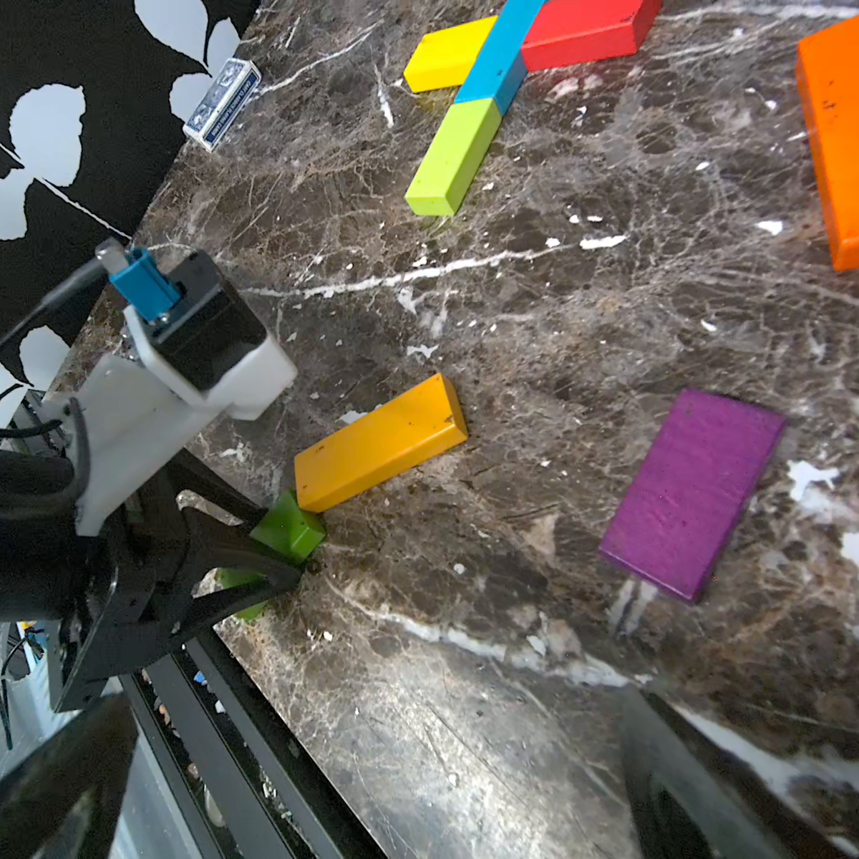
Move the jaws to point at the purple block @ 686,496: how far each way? Right 0.098 metres, up 0.007 metres.
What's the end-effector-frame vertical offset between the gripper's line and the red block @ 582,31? Up 0.152 metres.
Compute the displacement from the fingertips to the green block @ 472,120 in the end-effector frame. Right 0.056 metres, up 0.117 metres, forward 0.253 metres.
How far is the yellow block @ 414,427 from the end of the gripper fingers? 0.137 metres.
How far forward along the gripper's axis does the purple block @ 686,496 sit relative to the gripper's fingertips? 0.064 metres.
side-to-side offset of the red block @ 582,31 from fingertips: Right 0.105 metres.
